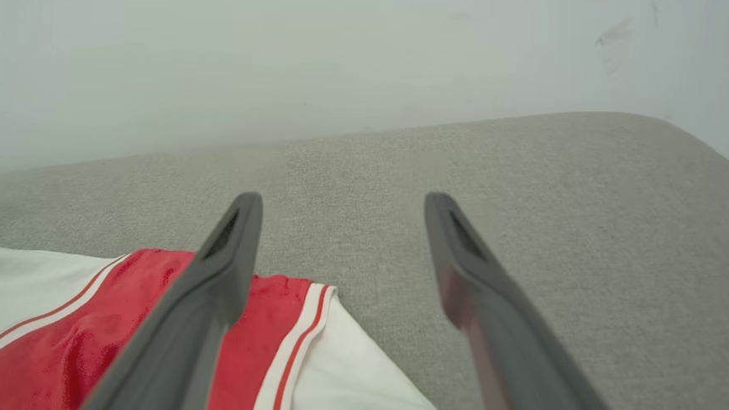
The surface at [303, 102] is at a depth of 0.614 m.
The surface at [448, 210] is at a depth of 0.101 m.
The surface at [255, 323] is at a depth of 0.240 m.
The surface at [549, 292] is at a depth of 0.264 m.
